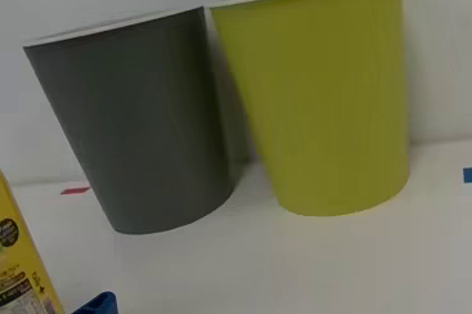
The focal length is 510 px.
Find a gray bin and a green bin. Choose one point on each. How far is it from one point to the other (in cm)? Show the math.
Gray bin: pixel (140, 129), depth ≈ 52.1 cm
Green bin: pixel (328, 104), depth ≈ 48.5 cm
Offset across the image ≈ 19.3 cm
Depth offset = 52.1 − 48.5 = 3.6 cm
Distance = √(offset across the image² + depth offset²) = √(19.3² + 3.6²) = 19.6 cm
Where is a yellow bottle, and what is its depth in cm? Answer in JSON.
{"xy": [19, 283], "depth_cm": 35.2}
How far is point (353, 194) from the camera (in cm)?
52.5
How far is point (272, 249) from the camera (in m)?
0.496
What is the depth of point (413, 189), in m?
0.557
